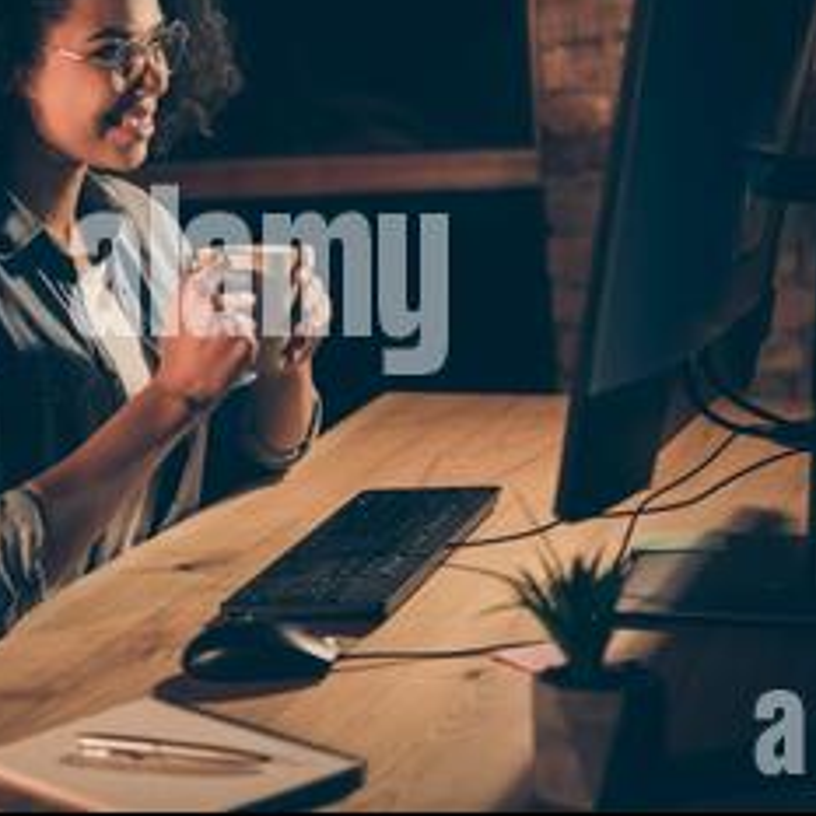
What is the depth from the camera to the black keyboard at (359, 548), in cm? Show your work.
Opposite edges: (221, 613), (499, 488)
True size parallel to the image plane ~ 25.8 cm
Apparent size = sqrt((499 - 221)**2 + (613 - 488)**2) = 305 px
Focal length ~ 1910 px
Depth = focal length * true size / apparent size = 1910 * 25.8 / 305 = 161.6 cm
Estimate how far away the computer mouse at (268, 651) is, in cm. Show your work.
Opposite edges: (183, 650), (338, 650)
True size parallel to the image plane ~ 10.8 cm
Apparent size = 338 - 183 = 155 px
Depth = focal length * true size / apparent size = 1910 * 10.8 / 155 = 133.1 cm
